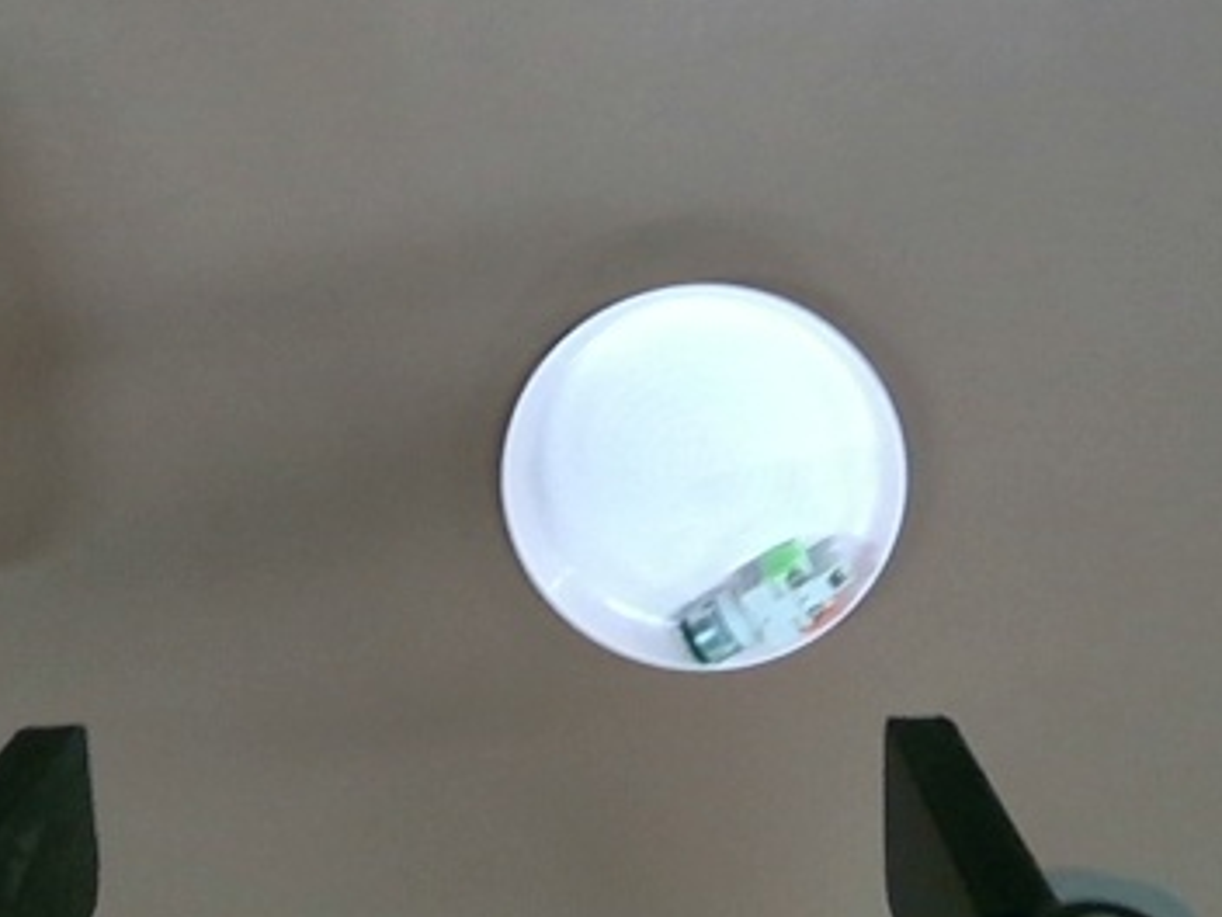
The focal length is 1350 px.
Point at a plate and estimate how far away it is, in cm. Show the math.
Location: (702, 428)
Edge pixels: (505, 477), (904, 477)
Span in the image = 904 - 505 = 399 px
True span ≈ 18.4 cm
Distance = focal length * true span / span in the image = 1350 * 18.4 / 399 = 62.3 cm
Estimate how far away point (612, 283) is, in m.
0.623
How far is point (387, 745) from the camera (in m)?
0.667
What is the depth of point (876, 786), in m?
0.655
